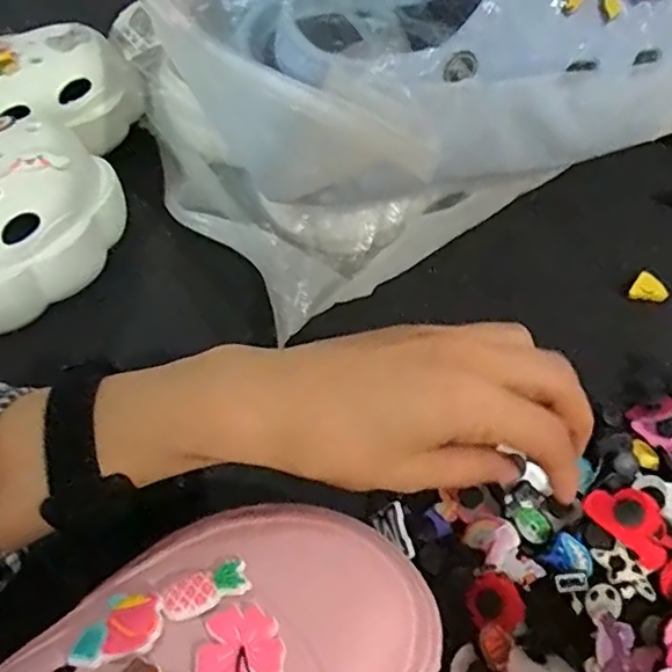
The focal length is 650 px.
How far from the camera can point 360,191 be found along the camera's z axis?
1.050 ft

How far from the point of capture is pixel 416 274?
1.311 ft

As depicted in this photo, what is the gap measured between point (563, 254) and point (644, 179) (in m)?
0.092

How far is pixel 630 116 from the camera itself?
1.112 ft

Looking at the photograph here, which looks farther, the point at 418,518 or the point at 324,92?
the point at 418,518

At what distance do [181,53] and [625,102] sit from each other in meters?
0.252

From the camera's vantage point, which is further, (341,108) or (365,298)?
(365,298)

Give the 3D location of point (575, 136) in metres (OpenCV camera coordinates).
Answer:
(0.122, -0.103, 0.335)

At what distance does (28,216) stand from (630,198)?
37.7cm

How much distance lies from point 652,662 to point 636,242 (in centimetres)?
24.3

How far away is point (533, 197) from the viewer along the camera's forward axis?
433mm

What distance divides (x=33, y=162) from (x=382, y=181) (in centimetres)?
19.8

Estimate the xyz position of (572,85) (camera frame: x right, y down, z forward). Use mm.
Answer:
(112, -120, 310)

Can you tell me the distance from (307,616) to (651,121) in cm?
30.3

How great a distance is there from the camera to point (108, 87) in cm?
41.9

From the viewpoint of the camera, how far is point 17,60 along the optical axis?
0.395m

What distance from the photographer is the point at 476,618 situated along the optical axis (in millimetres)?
289

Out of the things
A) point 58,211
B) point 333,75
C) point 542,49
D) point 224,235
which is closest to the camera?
point 333,75

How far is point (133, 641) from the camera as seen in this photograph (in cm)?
20.7

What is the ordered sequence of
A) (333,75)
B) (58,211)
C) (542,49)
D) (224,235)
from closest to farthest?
(333,75) < (542,49) < (58,211) < (224,235)

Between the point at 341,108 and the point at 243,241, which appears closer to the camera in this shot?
the point at 341,108

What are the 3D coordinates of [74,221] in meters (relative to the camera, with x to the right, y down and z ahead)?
(-0.153, -0.067, 0.366)

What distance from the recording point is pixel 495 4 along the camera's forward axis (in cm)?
27.8
